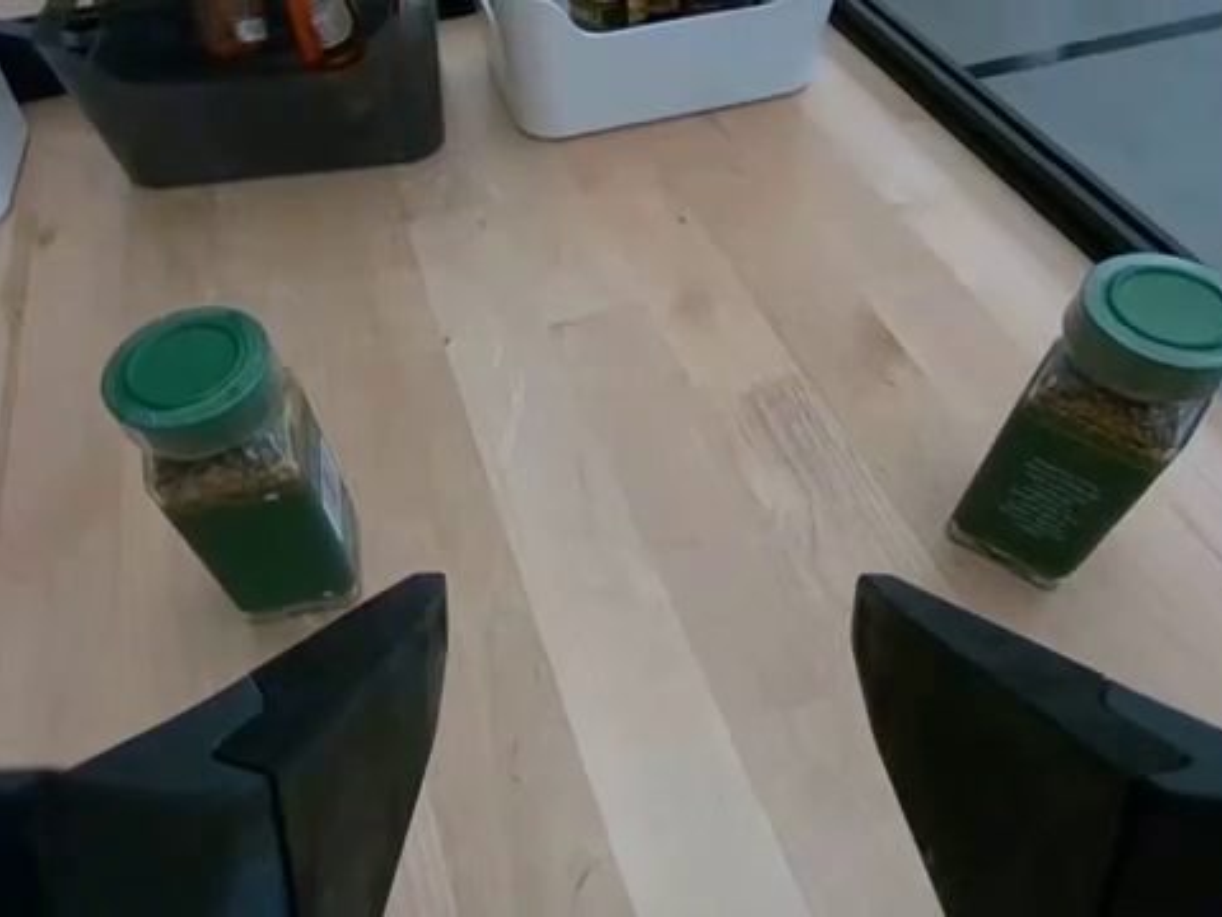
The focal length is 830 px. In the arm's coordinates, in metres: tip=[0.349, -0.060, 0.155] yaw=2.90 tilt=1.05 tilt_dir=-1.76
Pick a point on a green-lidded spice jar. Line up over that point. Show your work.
Green-lidded spice jar: at (1164, 334)
Spot straight below the gripper: (658, 888)
Gap right in the picture ≈ 0.136 m
Gap up in the picture ≈ 0.104 m
Picture right, in the arm's axes = (cos(yaw), sin(yaw)) = (cos(2.90), sin(2.90)) = (-0.971, 0.239)
Picture up, in the arm's axes = (-sin(yaw), cos(yaw)) = (-0.239, -0.971)
Move = gap right × picture right + gap up × picture up = 0.136 × (-0.971, 0.239) + 0.104 × (-0.239, -0.971) = (-0.157, -0.068) m
Target = tip + move = (0.349, -0.060) + (-0.157, -0.068) = (0.192, -0.128) m
Distance to move = √((-0.157)² + (-0.068)²) = 0.171 m
Lined up before the move (within 0.02 m)? 0.171 ≥ 0.02, so no
